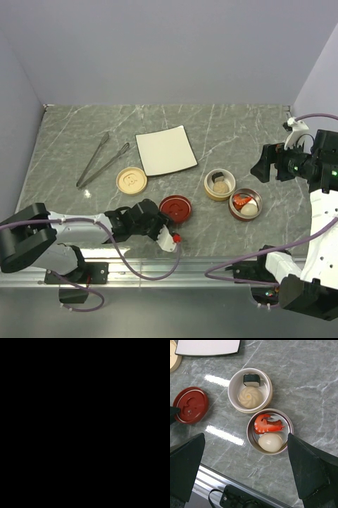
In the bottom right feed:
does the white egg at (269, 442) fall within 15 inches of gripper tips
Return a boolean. True
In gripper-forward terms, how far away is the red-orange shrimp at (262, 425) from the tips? 5 inches
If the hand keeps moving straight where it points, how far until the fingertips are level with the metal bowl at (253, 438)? 5 inches
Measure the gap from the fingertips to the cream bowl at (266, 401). 9 inches
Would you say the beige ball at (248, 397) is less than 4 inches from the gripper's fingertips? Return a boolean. False
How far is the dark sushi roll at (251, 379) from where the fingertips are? 10 inches
